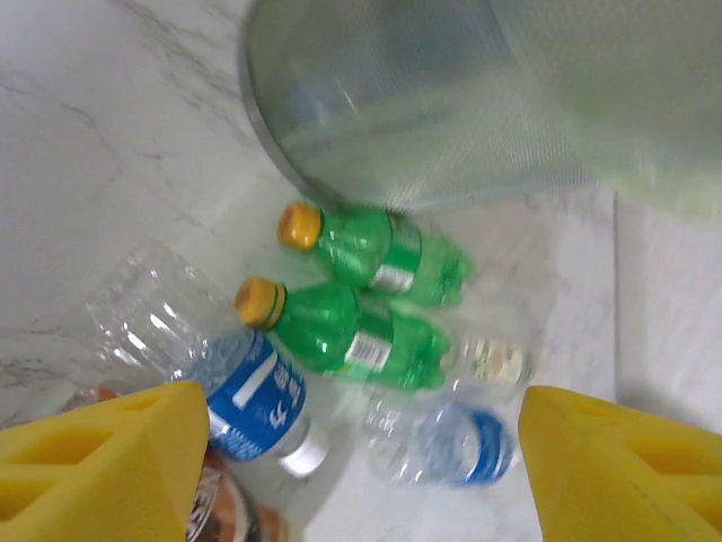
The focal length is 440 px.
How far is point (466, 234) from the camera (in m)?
0.449
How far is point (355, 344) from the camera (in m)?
0.272
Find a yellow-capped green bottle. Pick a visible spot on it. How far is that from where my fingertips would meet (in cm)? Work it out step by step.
Where the fingertips would meet: at (363, 407), depth: about 9.5 cm
Yellow-capped green bottle: at (375, 248), depth: about 29.5 cm
Forward = object depth - fingertip depth = 29.5 - 9.5 = 20.0 cm
Right of the fingertips: about 0.9 cm
Down from the fingertips: about -4.3 cm
Distance = sqrt(forward^2 + right^2 + down^2) = sqrt(20.0^2 + 0.9^2 + (-4.3)^2) = 20.5 cm
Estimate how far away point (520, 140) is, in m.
0.194
